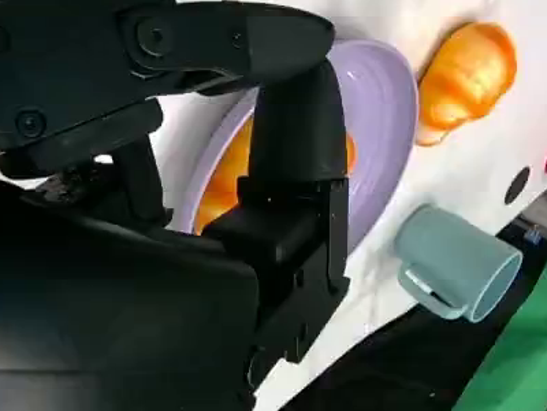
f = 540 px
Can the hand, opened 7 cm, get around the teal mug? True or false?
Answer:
False
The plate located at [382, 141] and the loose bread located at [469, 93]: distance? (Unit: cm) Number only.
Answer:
7.5
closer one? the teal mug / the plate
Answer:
plate
